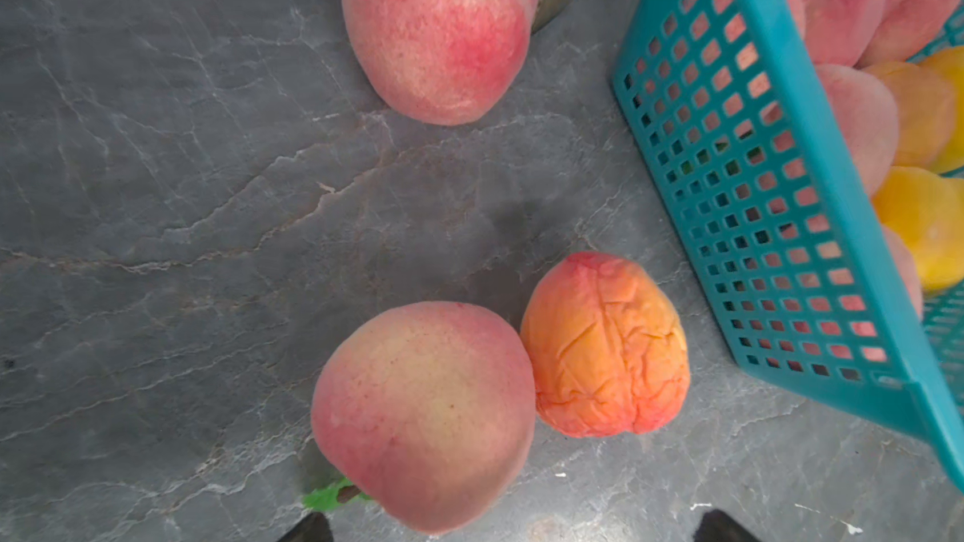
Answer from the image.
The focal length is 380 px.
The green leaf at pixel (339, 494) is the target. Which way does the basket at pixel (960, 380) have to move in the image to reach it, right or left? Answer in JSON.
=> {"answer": "left"}
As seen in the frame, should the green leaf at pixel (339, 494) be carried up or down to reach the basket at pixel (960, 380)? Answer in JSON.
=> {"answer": "up"}
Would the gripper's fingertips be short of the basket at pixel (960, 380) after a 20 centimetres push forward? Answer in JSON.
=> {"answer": false}
